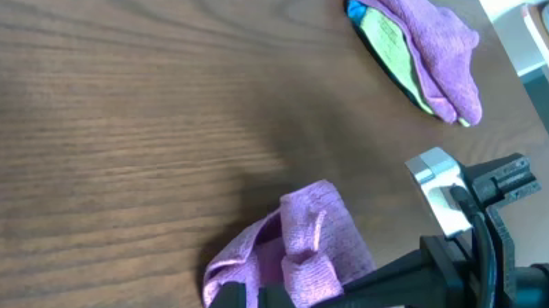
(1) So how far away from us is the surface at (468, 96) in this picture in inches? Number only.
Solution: 23.7
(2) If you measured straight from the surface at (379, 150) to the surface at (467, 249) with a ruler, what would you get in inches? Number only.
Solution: 9.5
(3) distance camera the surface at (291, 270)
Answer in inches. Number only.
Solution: 10.8
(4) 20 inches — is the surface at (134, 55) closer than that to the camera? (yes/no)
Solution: Yes.
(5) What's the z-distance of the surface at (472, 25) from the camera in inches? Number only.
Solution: 34.7
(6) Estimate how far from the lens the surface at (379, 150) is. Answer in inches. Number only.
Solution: 20.1
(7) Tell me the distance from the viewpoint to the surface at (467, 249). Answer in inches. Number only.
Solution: 10.9
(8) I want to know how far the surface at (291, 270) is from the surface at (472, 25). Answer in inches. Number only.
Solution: 30.8
